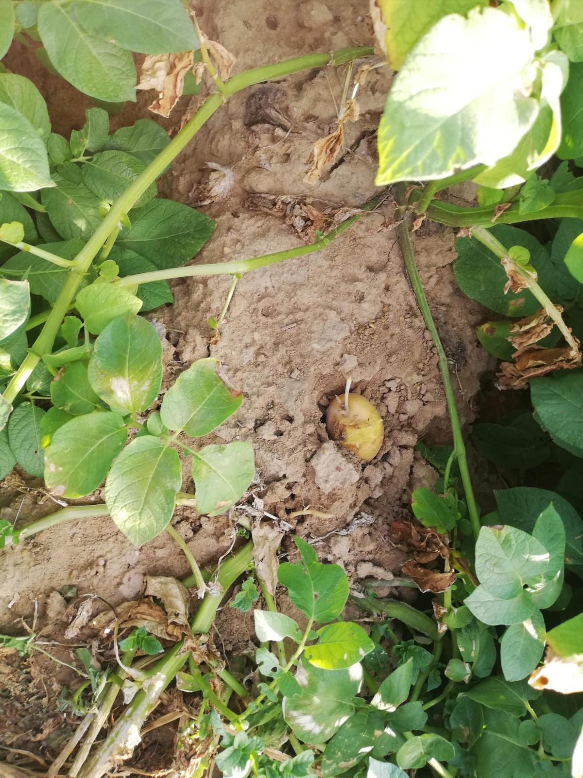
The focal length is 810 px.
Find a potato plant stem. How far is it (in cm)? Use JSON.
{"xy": [441, 363], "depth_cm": 55.2}
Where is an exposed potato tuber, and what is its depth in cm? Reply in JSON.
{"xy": [355, 426], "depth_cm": 53.3}
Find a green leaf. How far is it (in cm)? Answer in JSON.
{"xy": [455, 106], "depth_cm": 32.9}
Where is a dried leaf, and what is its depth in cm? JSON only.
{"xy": [138, 620], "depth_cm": 51.6}
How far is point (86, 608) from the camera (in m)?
0.519
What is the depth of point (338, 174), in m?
0.535
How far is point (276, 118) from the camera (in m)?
0.522
